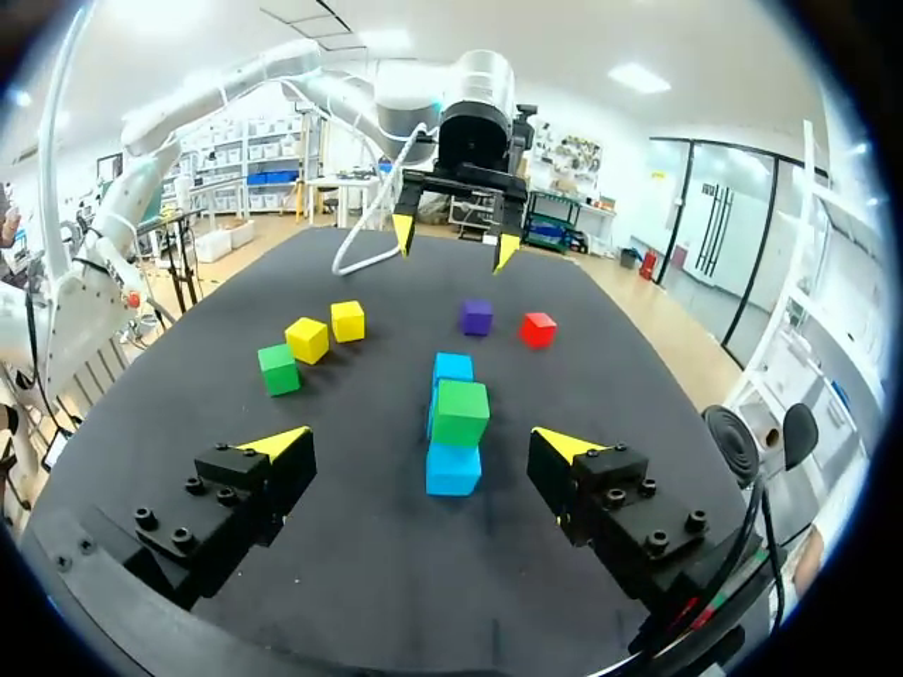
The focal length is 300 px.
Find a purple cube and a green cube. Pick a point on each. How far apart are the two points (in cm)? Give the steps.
Purple cube: pixel (474, 310), depth ~ 33.4 cm
Green cube: pixel (462, 402), depth ~ 17.1 cm
Gap in the image plane ~ 7.0 cm
Depth gap = 33.4 - 17.1 = 16.3 cm
Total distance = sqrt(gap in the image plane**2 + depth gap**2) = sqrt(7.0**2 + 16.3**2) = 17.7 cm
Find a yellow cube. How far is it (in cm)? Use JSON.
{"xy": [308, 334], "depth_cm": 25.7}
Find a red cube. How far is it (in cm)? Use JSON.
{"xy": [538, 330], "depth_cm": 32.6}
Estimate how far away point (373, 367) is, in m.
0.276
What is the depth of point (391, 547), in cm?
13.8
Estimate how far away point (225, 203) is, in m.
3.795
